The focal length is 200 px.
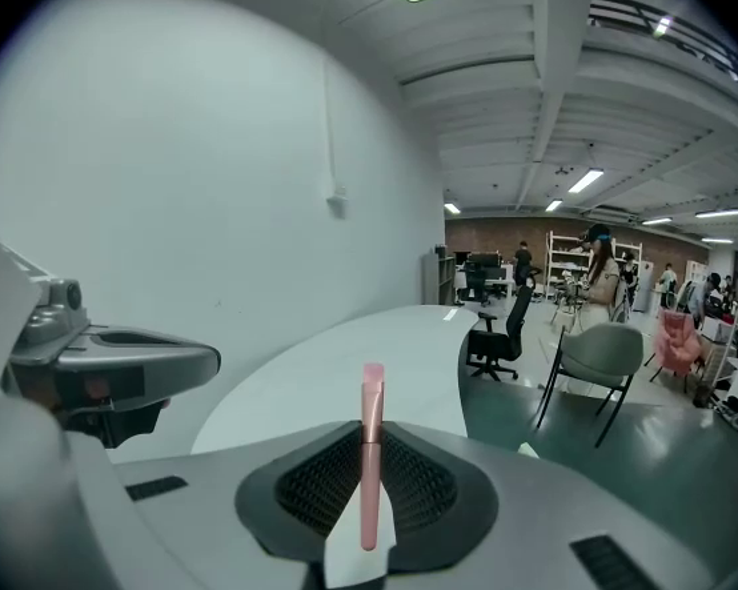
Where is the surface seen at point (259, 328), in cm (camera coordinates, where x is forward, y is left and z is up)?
(59.4, 34.9, -9.9)

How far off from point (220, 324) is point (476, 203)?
5.572 meters

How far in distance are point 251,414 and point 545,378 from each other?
2.609 m

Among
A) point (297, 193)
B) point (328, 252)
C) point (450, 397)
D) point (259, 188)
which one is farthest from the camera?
point (328, 252)

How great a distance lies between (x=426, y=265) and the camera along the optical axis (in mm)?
1715

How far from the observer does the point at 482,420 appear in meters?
1.071

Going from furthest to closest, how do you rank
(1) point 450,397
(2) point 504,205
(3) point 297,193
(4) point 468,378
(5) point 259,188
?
(2) point 504,205 → (4) point 468,378 → (3) point 297,193 → (5) point 259,188 → (1) point 450,397

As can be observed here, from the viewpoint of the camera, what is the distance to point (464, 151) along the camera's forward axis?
246.0 cm

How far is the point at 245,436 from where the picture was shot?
299mm

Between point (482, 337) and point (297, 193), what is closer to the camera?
point (297, 193)

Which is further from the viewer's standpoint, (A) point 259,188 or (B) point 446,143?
(B) point 446,143

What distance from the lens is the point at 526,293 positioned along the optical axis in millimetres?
1542

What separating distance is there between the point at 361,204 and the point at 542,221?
5470 millimetres

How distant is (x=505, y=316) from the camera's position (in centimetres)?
362.7

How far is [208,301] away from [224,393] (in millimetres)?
269

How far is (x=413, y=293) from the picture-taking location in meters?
1.622

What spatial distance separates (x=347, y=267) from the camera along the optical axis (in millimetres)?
940

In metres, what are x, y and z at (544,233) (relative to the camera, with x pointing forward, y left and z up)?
(4.076, -4.322, 1.656)

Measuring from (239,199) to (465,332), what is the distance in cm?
87.8

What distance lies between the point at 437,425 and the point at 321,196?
0.855 metres

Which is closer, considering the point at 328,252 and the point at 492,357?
the point at 328,252

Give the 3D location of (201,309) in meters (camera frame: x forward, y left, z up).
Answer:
(0.450, 0.441, -0.027)

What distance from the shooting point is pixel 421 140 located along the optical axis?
167.3 centimetres
